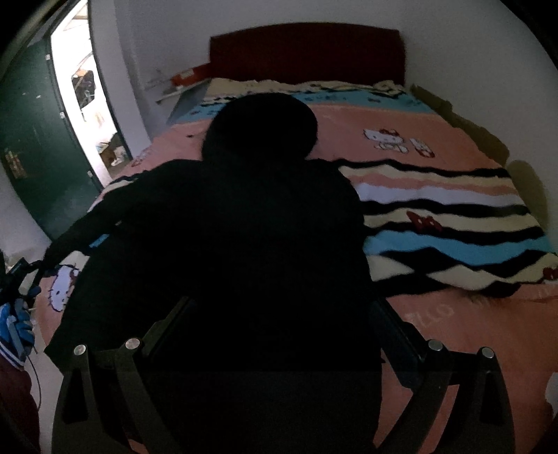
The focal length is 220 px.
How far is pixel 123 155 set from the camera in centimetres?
211.2

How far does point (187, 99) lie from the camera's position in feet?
4.11

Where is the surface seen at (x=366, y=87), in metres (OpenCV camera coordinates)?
(0.535, -0.975, 1.070)

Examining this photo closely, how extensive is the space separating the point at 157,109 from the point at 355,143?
1.43 metres

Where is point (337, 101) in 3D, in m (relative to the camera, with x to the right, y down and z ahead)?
(0.280, -0.720, 0.944)

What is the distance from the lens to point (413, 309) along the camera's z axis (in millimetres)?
218

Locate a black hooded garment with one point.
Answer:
[244, 227]

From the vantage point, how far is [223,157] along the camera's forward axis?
18.94 inches

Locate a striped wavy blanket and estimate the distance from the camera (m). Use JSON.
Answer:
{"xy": [453, 217], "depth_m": 0.348}

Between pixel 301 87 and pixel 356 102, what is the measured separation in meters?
0.46

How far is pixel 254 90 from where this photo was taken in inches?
47.85

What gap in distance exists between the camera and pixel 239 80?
1.30 meters

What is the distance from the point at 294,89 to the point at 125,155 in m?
2.36

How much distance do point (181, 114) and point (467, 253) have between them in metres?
1.81

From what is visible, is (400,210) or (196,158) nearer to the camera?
(400,210)

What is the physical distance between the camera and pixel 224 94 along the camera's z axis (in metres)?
1.23

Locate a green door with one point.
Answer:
(31, 140)

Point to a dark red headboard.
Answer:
(307, 52)

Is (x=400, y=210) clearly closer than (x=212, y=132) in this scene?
Yes

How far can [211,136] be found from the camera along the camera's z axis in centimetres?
50.1

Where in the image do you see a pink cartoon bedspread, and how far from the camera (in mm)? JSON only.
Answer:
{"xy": [401, 140], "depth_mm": 606}

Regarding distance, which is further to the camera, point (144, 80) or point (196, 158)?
point (144, 80)
